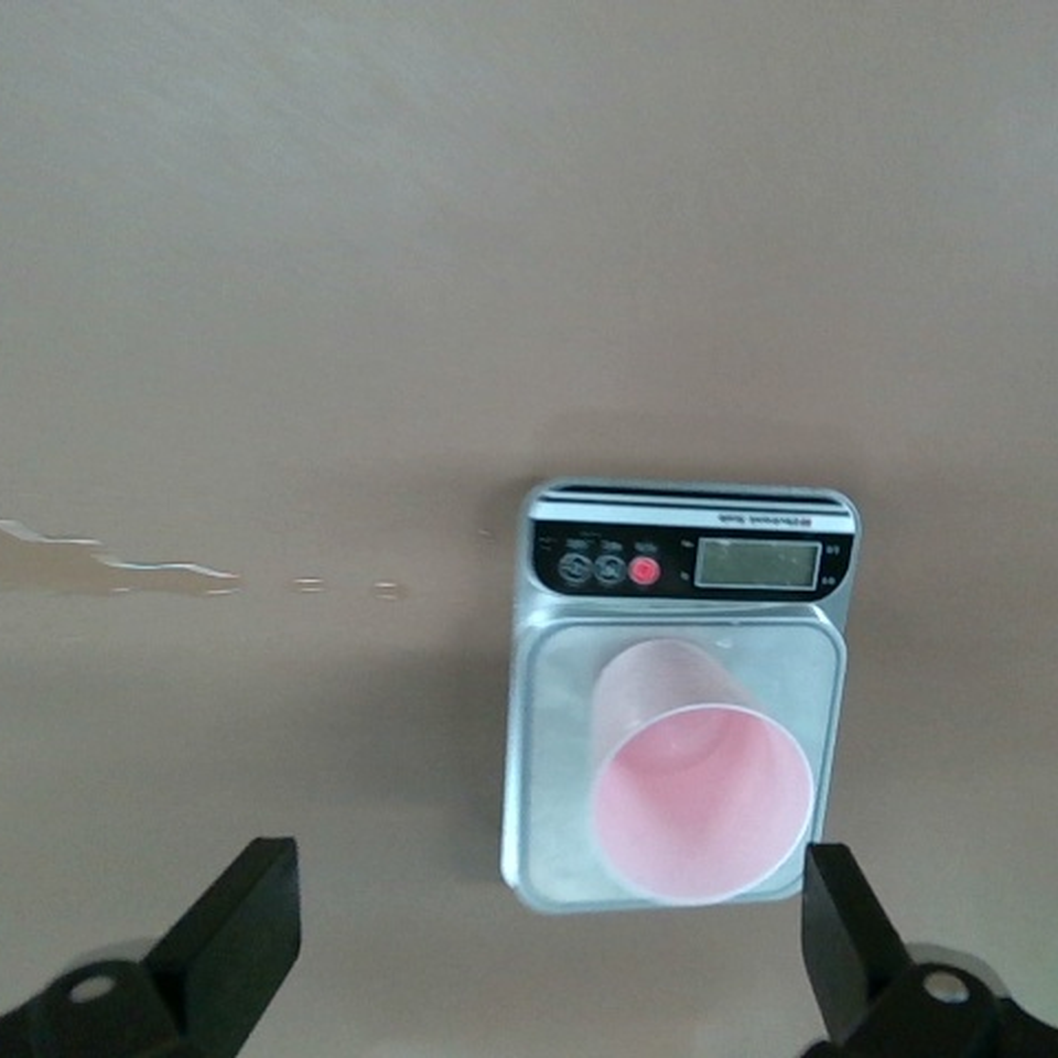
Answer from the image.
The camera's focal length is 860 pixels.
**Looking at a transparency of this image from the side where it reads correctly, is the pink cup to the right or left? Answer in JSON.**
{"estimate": "right"}

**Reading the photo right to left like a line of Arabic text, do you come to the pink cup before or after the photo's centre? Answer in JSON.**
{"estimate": "before"}

